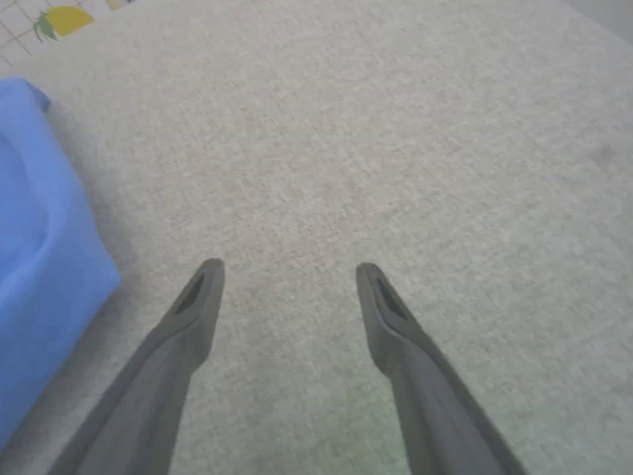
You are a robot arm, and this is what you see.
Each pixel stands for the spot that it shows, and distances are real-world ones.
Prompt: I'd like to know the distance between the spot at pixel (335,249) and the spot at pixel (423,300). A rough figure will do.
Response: 4 centimeters

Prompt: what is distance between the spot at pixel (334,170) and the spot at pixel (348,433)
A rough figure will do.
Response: 10 centimeters

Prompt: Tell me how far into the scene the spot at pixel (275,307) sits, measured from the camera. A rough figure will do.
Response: 12 centimeters

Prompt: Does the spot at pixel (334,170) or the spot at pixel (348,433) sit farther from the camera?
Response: the spot at pixel (334,170)

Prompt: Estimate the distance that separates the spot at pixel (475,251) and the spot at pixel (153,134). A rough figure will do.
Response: 16 centimeters

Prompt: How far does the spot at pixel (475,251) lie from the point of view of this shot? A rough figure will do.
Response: 13 centimeters

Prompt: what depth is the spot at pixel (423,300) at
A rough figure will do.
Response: 12 centimeters

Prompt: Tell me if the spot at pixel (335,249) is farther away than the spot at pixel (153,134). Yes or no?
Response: no

